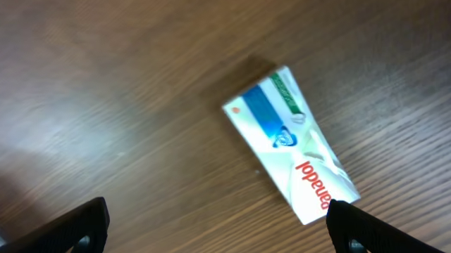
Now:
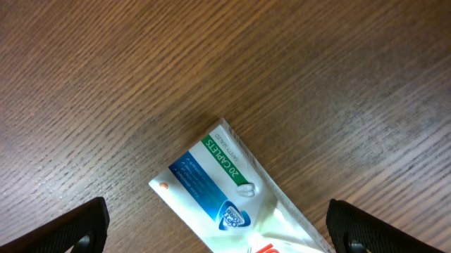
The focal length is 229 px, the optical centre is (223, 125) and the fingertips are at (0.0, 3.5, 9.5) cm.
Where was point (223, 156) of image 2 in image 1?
[286, 90]
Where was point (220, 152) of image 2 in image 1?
[284, 87]
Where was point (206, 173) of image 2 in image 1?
[270, 103]
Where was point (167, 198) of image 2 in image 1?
[236, 120]
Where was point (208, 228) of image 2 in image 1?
[264, 146]
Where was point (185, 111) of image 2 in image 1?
[252, 55]
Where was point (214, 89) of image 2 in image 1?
[276, 40]
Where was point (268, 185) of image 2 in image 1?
[314, 117]
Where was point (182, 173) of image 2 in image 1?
[251, 101]
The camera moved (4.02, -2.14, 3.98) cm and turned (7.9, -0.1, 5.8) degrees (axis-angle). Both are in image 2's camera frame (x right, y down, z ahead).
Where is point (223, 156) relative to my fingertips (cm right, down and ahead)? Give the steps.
Same point in image 1: (286, 90)
Lens distortion: small
Without the rotation = (286, 90) rotated by (-7.9, 0.1, -5.8) degrees = (283, 116)
Shift in x = 283 - 223 = 60 px
Pixels from centre = 283 - 223 = 60 px
Depth = (focal length × move right - pixels from centre × move ahead) / shift = (229 × 4.02 - 60 × 3.98) / 60 = (920.58 - 238.8) / 60 = 681.78 / 60 = 11.4 cm
Right of the camera = (x - centre x) × depth / focal length = (223 - 223) × 11.4 / 229 = 0.0 cm
Down from the camera = (y - centre y) × depth / focal length = (156 - 125) × 11.4 / 229 = 1.5 cm
From the fingertips = (right, down, depth) - fingertips = (0.0, 1.5, 11.4) - (0.0, 3.5, 9.5) = (0.0, -2.0, 1.9) cm
Is that point where the fingertips would close? no
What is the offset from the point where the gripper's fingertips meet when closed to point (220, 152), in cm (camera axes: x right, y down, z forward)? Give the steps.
Same point in image 1: (284, 87)
Lens distortion: small
Without the rotation = (284, 87) rotated by (-7.9, 0.1, -5.8) degrees = (281, 113)
Shift in x = 281 - 220 = 61 px
Pixels from centre = 281 - 223 = 58 px
Depth = (focal length × move right - pixels from centre × move ahead) / shift = (229 × 4.02 - 58 × 3.98) / 61 = (920.58 - 230.84) / 61 = 689.74 / 61 = 11.3 cm
Right of the camera = (x - centre x) × depth / focal length = (220 - 223) × 11.3 / 229 = -0.1 cm
Down from the camera = (y - centre y) × depth / focal length = (152 - 125) × 11.3 / 229 = 1.3 cm
From the fingertips = (right, down, depth) - fingertips = (-0.1, 1.3, 11.3) - (0.0, 3.5, 9.5) = (-0.1, -2.2, 1.8) cm
Is that point where the fingertips would close? no
